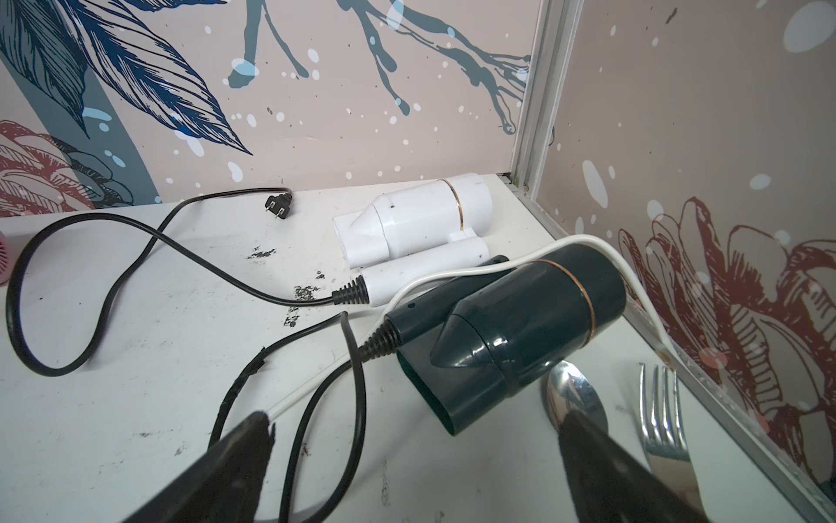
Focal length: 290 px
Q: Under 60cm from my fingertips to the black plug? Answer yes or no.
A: yes
